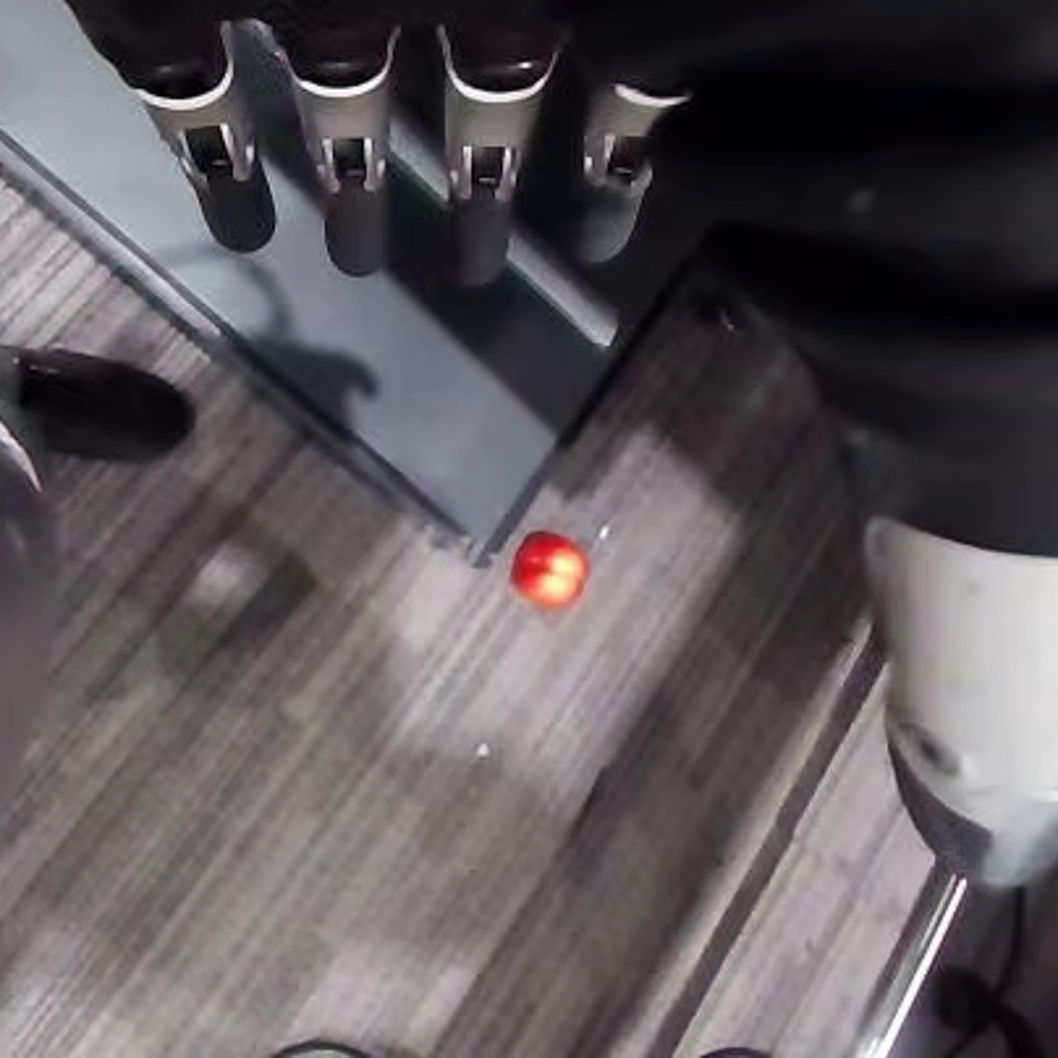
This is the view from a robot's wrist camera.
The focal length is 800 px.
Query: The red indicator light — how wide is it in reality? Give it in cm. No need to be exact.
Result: Something like 6 cm.
